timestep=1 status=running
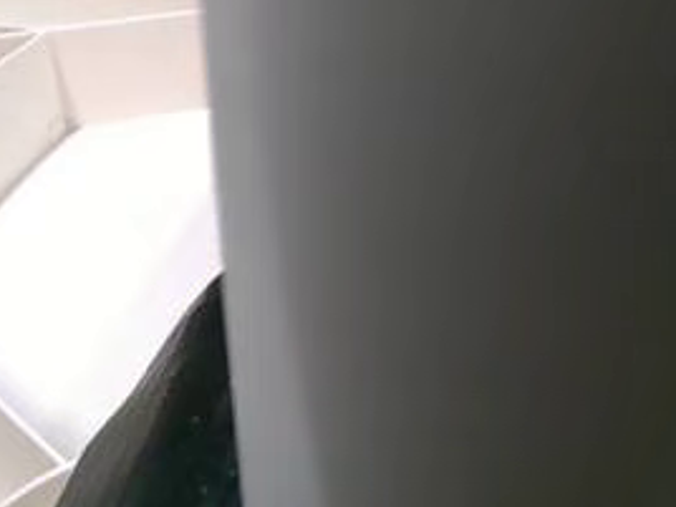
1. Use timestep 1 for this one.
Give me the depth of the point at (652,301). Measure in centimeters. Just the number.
5.3
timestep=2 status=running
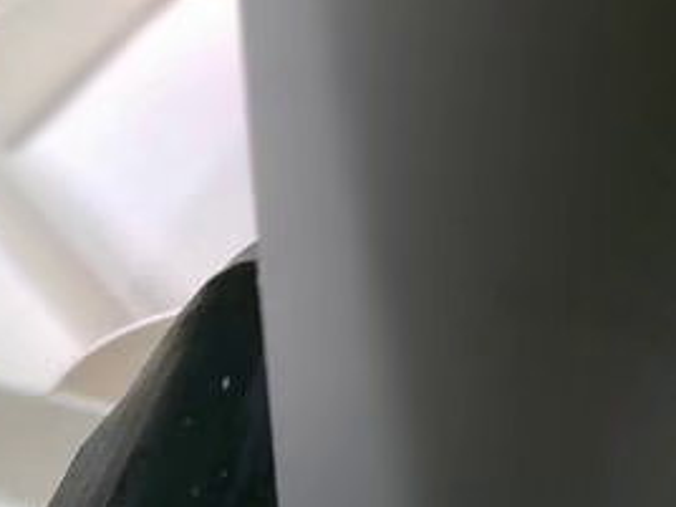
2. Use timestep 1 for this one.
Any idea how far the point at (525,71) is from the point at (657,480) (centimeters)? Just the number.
2.5
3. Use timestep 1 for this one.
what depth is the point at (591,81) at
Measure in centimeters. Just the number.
5.0
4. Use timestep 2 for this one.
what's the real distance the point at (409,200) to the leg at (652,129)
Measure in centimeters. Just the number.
1.4
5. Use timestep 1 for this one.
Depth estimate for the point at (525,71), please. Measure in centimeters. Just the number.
5.1
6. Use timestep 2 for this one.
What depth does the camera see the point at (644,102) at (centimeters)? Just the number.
4.9
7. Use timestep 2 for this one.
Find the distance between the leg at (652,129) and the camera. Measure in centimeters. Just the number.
4.9
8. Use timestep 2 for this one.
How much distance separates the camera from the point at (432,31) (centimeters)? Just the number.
5.1
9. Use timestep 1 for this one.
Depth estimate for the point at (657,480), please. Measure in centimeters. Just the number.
5.8
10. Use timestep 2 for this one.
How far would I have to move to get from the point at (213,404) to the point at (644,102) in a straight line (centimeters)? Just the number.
3.4
